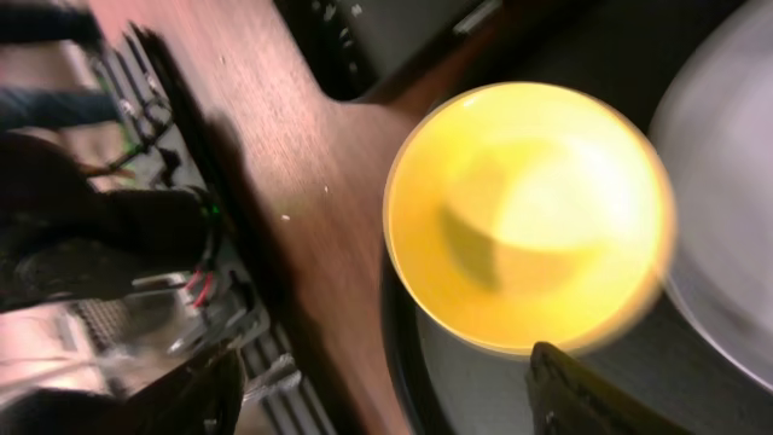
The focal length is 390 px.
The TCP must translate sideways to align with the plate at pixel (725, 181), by 15.4 centimeters to the right.
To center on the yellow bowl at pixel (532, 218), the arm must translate right.
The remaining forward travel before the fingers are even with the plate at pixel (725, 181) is 9.5 centimeters.
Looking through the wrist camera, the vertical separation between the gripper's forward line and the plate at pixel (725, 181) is 1.3 centimeters up.
